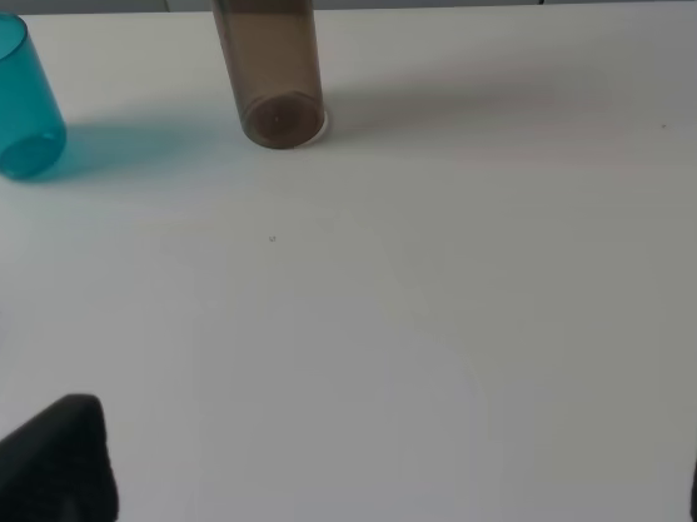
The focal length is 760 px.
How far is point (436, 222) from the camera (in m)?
0.410
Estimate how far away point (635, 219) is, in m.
0.410
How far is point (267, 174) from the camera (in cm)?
43.9
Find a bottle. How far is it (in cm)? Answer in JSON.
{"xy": [264, 34], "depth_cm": 38.9}
